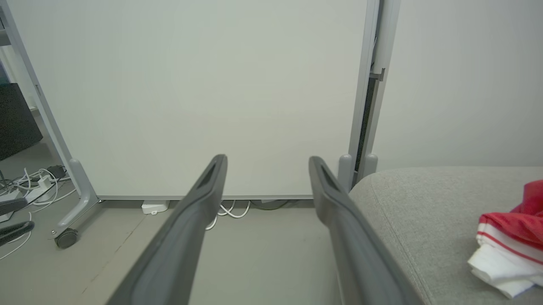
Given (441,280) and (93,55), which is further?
(93,55)

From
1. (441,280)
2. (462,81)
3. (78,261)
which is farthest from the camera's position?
(78,261)

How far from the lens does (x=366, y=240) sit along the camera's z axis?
0.064 meters

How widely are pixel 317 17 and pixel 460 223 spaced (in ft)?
1.681

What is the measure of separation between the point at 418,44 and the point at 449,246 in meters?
0.522

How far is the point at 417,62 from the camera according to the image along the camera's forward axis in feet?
1.787

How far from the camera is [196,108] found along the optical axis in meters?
0.628

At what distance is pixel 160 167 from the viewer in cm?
73.2

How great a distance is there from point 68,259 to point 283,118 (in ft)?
2.705

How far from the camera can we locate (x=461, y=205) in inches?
10.98

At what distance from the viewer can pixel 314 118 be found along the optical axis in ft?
2.065

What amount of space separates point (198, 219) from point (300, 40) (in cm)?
56.5

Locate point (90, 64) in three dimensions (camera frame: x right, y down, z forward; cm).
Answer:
(-51.6, -25.3, 58.0)

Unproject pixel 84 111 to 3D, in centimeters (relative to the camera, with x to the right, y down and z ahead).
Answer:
(-59.3, -12.9, 64.7)

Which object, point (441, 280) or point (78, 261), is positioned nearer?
point (441, 280)

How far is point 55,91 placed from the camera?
0.620m

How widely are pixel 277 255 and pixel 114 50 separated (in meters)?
0.759

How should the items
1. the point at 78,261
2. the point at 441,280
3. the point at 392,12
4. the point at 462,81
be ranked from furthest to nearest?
the point at 78,261 > the point at 462,81 > the point at 392,12 > the point at 441,280

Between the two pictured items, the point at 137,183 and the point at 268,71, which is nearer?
the point at 268,71

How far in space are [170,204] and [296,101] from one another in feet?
2.180

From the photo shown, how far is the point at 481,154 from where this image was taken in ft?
2.162

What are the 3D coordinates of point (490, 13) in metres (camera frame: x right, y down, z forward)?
(0.560, -0.350, 0.478)

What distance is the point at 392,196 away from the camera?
0.336 metres
